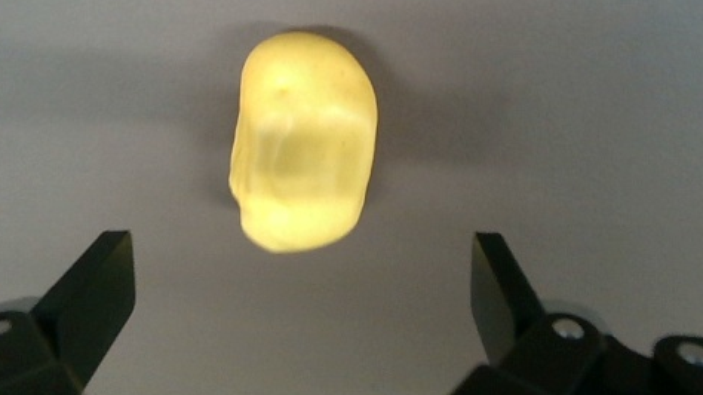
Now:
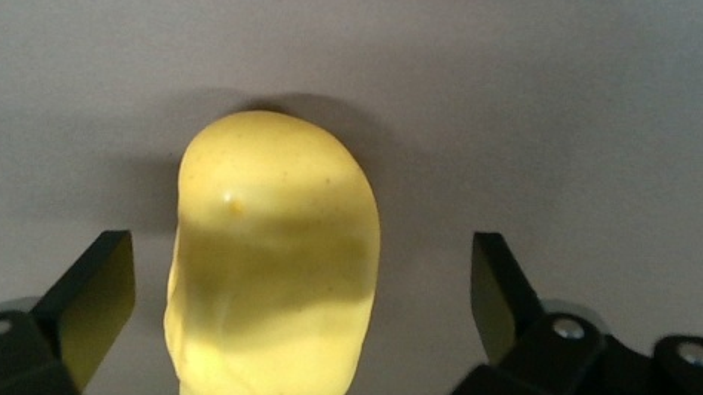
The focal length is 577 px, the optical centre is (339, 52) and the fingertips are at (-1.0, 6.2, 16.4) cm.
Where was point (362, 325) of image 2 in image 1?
[366, 184]
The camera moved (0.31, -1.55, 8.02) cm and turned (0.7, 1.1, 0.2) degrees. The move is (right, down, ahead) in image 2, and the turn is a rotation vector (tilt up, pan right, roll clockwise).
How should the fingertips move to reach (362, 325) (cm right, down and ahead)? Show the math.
Match in image 1: (366, 184)
Lens distortion: small
Corrected for the turn = (366, 184) rotated by (-0.7, -1.1, -0.2) degrees = (355, 191)
Shift in y = 191 - 325 = -134 px
Pixels from centre = 191 - 52 = 139 px
Depth = (focal length · move down - pixels from centre · move ahead) / shift = (577 · (-1.55) - 139 · 8.02) / (-134) = (-894.35 - 1114.78) / (-134) = -2009.13 / (-134) = 15.0 cm
Right of the camera = (x - centre x) · depth / focal length = (362 - 339) · 15.0 / 577 = 0.6 cm
Down from the camera = (y - centre y) · depth / focal length = (325 - 52) · 15.0 / 577 = 7.1 cm
From the fingertips = (right, down, depth) - fingertips = (0.6, 7.1, 15.0) - (-1.0, 6.2, 16.4) = (1.6, 0.9, -1.4) cm
Would the fingertips close on that exact spot? yes
